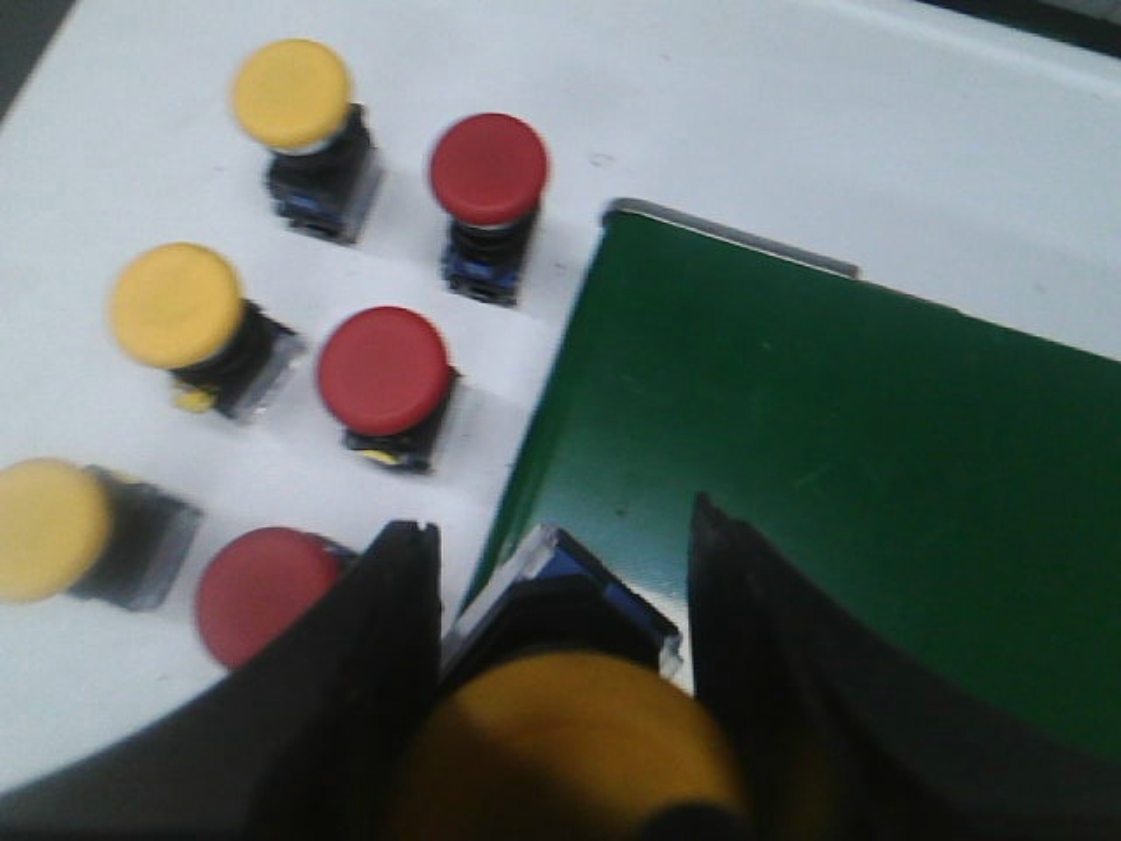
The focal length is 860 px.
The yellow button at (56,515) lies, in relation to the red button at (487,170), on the left side of it in the image.
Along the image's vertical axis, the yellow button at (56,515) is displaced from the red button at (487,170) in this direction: down.
